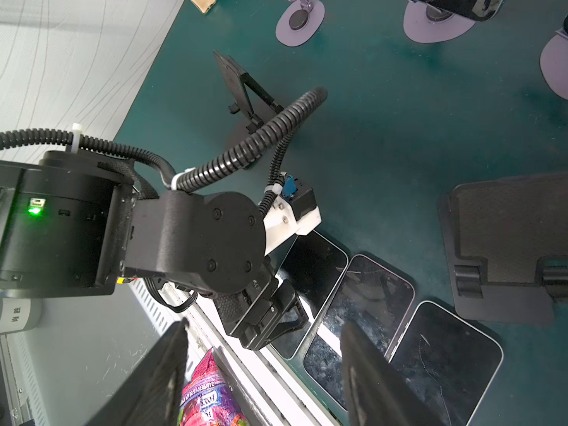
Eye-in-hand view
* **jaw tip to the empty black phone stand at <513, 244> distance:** 20 cm
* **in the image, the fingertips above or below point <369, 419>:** above
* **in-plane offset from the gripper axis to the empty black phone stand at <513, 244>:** 18 cm to the right, then 3 cm down
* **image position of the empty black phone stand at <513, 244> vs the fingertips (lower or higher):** higher
